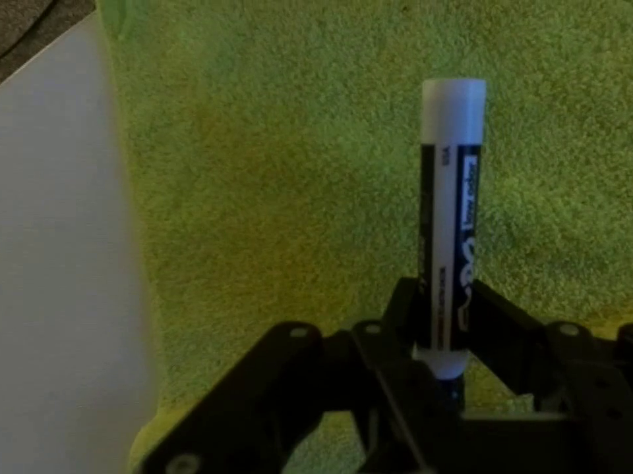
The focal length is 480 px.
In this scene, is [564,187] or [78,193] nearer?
[564,187]

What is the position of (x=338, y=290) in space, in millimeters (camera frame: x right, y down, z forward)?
(10, 23, 206)

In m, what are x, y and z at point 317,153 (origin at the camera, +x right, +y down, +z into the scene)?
(0.001, -0.035, 0.204)

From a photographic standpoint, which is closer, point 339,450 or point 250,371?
point 250,371

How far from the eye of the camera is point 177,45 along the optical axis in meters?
0.22

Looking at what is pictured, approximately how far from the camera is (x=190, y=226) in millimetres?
226

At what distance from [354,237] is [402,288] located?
0.05 metres

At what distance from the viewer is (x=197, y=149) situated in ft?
0.73

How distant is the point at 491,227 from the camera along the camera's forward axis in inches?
7.16

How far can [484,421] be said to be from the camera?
0.303 feet

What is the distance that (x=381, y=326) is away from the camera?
12.6cm

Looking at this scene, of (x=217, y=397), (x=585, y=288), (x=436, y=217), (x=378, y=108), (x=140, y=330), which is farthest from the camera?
(x=140, y=330)

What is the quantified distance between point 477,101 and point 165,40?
152 millimetres

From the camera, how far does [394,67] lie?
0.625 feet

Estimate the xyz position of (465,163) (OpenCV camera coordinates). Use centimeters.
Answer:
(4.2, -2.1, 13.4)

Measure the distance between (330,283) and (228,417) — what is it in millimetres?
116

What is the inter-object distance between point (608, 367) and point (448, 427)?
0.04m

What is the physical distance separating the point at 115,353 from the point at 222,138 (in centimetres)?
12.0

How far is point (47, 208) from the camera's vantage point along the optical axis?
0.25 metres

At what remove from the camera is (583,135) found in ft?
0.56

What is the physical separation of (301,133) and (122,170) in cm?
9.1

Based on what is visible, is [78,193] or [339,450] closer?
[339,450]

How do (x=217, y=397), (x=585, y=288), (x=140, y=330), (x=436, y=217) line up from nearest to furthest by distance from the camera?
(x=217, y=397) → (x=436, y=217) → (x=585, y=288) → (x=140, y=330)
